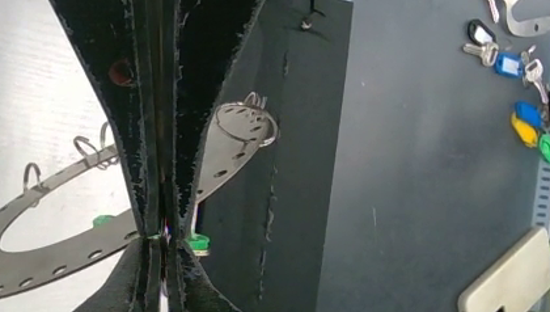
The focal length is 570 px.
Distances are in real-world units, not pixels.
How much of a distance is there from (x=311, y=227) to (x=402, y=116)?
0.493ft

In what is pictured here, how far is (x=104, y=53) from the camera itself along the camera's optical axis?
0.096m

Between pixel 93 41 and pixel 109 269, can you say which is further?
pixel 109 269

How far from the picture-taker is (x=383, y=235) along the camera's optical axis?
0.558 meters

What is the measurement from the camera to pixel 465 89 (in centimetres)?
62.8

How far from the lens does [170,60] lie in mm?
98

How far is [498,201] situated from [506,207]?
0.059 ft

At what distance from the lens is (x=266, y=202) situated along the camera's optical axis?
0.464 m

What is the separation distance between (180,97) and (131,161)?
21 mm

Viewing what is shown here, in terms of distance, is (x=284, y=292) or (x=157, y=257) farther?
(x=284, y=292)

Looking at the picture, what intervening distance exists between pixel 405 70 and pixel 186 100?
0.486 meters

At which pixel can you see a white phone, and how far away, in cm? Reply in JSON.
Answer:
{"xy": [504, 290], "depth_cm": 67.5}

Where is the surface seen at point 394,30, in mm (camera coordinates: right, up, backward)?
(106, 114, -554)

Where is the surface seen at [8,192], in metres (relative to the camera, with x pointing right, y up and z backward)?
(-0.166, -0.022, -0.332)

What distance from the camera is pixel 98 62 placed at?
0.320 feet

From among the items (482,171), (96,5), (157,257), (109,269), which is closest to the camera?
(96,5)

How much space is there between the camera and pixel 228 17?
0.093 meters

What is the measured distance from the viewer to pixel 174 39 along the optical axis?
0.094m

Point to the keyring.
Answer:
(26,258)
